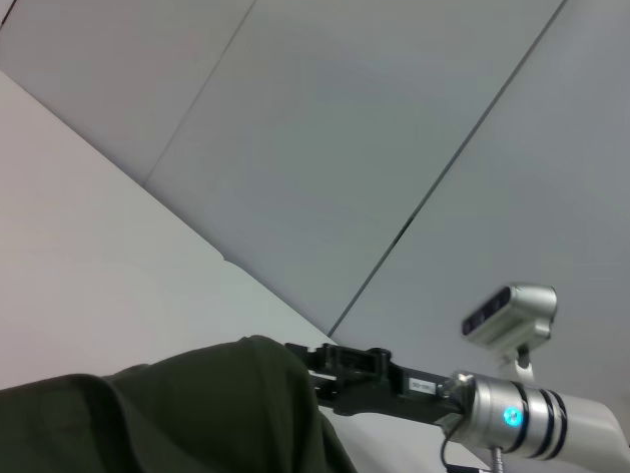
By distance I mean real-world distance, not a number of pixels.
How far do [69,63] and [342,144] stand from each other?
49.0 cm

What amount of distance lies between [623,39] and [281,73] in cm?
44.6

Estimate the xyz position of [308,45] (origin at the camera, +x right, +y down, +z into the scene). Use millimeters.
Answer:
(-9, -275, 883)

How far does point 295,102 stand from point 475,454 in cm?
53.6

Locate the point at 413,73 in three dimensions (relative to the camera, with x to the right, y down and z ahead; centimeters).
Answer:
(13.3, -22.1, 83.4)

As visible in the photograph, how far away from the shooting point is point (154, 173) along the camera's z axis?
965mm

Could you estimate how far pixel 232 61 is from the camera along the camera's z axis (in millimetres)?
922

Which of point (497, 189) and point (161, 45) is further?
point (161, 45)

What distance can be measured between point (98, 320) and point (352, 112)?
49.2 centimetres

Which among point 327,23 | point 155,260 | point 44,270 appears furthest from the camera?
point 327,23

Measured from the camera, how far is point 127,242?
70.7cm

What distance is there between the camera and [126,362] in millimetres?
469

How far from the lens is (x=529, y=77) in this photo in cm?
78.7

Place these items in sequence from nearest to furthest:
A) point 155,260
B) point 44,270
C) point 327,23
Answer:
point 44,270, point 155,260, point 327,23

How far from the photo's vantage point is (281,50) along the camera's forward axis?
2.942 feet

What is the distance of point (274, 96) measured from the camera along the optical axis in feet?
2.954

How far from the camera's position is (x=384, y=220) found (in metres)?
0.847

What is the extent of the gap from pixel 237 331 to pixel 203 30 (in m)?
0.506

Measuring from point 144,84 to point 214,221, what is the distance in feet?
0.821

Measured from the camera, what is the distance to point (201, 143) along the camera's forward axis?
93.9 centimetres

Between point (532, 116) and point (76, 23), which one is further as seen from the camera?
point (76, 23)

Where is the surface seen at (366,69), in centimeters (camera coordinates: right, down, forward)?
(7.1, -23.3, 85.6)
